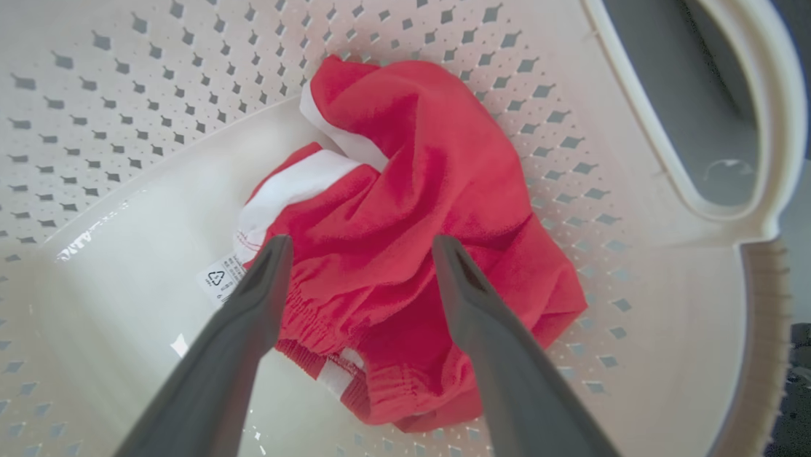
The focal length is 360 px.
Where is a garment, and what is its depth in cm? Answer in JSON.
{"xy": [424, 181], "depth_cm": 13.1}
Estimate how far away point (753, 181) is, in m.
0.11
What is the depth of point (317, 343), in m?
0.14
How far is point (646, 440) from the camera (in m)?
0.12
